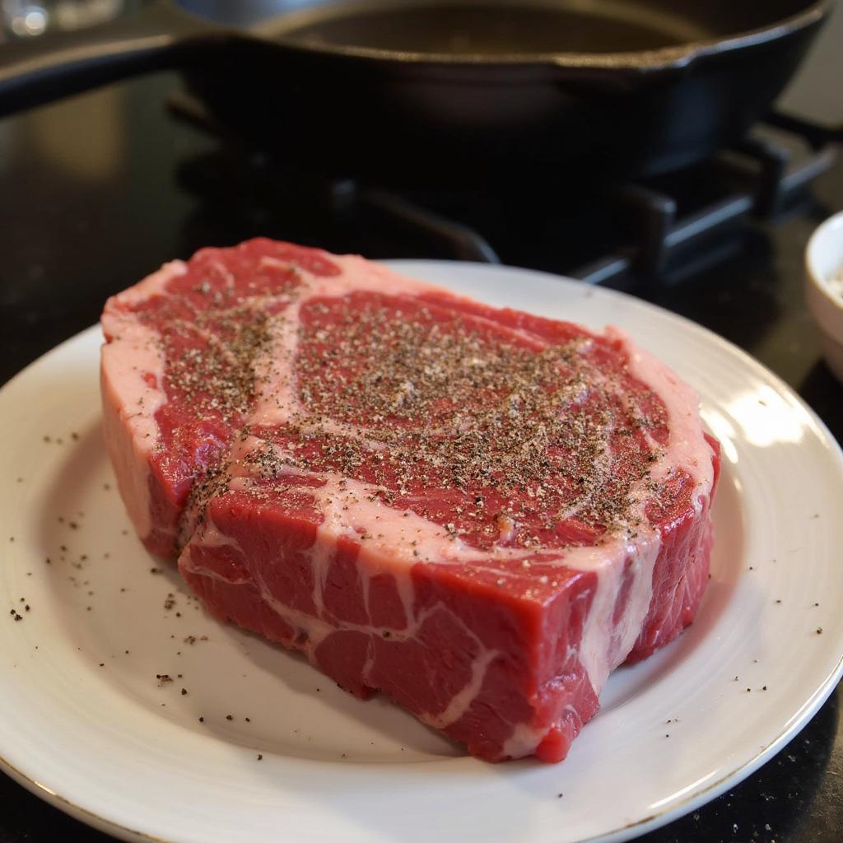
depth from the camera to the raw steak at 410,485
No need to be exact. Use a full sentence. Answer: Looking through the camera, the raw steak at 410,485 is about 340 mm away.
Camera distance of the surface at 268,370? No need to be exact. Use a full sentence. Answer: The scene depth at the surface at 268,370 is 378 mm.
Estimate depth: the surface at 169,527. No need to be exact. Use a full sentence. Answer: From where the picture was taken, the surface at 169,527 is about 365 mm away.
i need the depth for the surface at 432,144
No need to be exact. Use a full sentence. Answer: Seen from the camera, the surface at 432,144 lies at a depth of 450 mm.
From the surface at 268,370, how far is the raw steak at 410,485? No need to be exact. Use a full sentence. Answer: The real-world distance between the surface at 268,370 and the raw steak at 410,485 is approximately 60 mm.
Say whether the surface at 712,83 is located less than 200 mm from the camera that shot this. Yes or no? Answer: No
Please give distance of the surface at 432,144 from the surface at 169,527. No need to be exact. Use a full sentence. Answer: In the real scene, the surface at 432,144 and the surface at 169,527 are separated by 156 mm, point to point.
